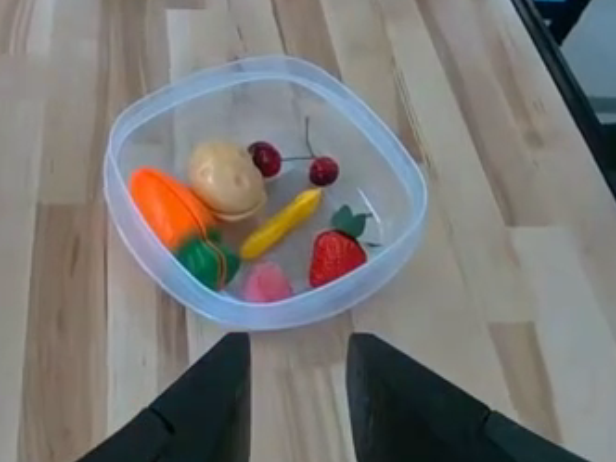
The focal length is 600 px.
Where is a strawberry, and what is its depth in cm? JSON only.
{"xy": [338, 253], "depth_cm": 35.0}
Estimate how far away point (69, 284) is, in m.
0.35
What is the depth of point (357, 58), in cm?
49.2
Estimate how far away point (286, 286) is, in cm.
35.2
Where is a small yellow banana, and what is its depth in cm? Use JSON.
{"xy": [277, 227], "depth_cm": 37.5}
